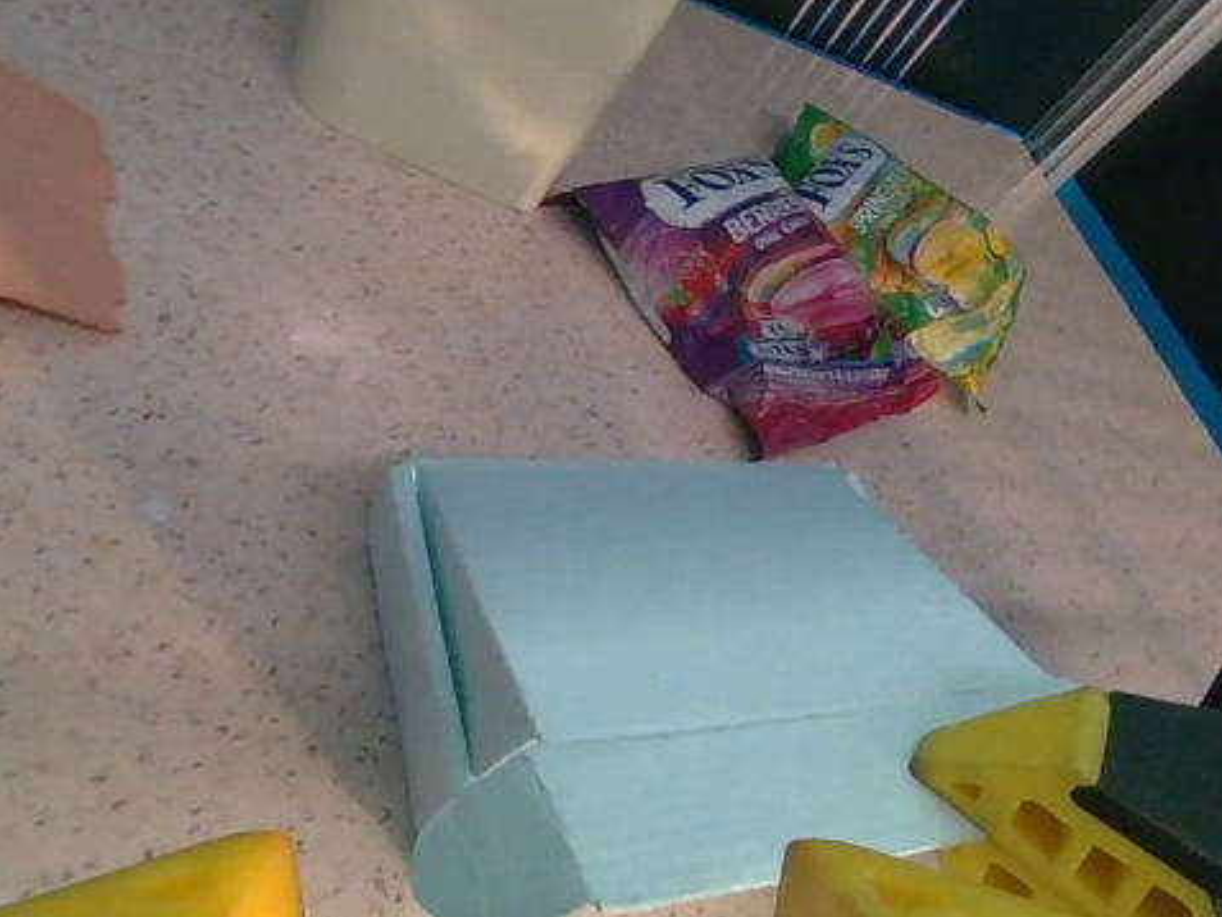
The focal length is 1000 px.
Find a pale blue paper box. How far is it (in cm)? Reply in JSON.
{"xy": [692, 657], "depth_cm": 22.5}
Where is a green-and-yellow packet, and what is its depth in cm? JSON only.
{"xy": [910, 234], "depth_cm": 51.8}
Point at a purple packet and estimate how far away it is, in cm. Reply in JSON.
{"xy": [744, 298], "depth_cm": 42.2}
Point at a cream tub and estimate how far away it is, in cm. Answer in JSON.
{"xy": [475, 29], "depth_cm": 35.9}
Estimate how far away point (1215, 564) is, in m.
0.544
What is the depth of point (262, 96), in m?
0.389
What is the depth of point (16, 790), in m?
0.221
